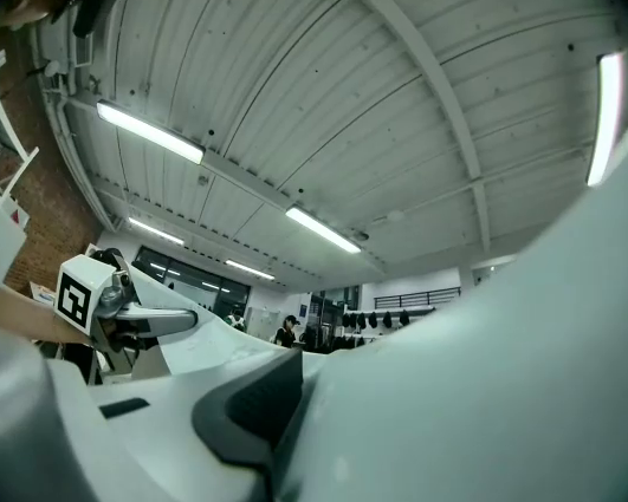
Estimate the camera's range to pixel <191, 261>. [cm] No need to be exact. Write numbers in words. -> three hundred ninety-eight centimetres
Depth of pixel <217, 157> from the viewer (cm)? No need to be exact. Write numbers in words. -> one hundred sixty-nine centimetres
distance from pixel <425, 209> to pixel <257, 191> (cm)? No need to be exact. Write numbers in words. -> two hundred six centimetres
